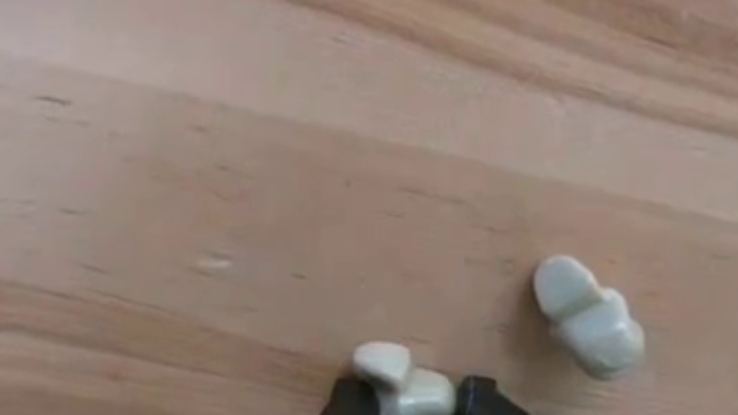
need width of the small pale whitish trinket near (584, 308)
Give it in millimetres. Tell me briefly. Edge to edge, the small pale whitish trinket near (584, 308) spans 11 mm.
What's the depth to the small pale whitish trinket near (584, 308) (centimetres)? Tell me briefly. The depth of the small pale whitish trinket near (584, 308) is 9.7 cm.
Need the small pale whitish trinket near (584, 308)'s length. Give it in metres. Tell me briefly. The longest side of the small pale whitish trinket near (584, 308) is approximately 0.021 m.
